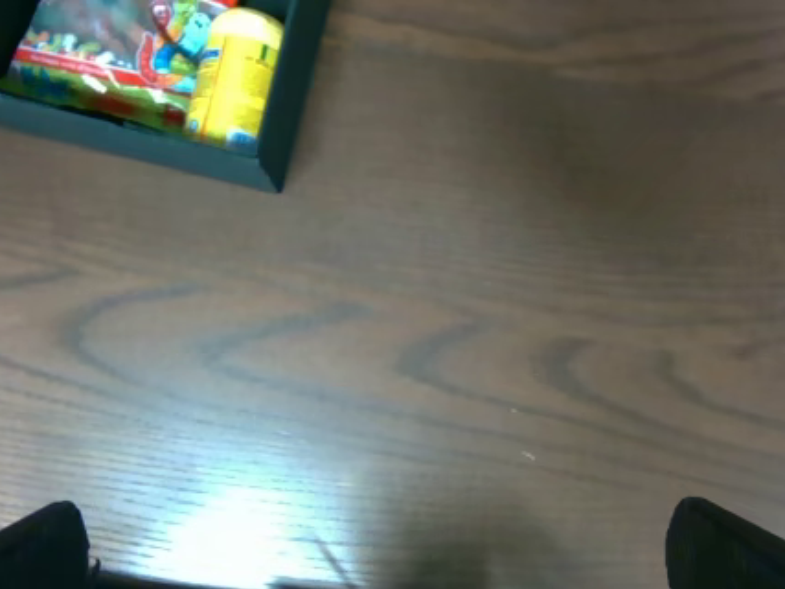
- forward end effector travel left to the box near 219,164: 31 cm.
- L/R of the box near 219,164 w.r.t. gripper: Left.
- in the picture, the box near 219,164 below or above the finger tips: Above.
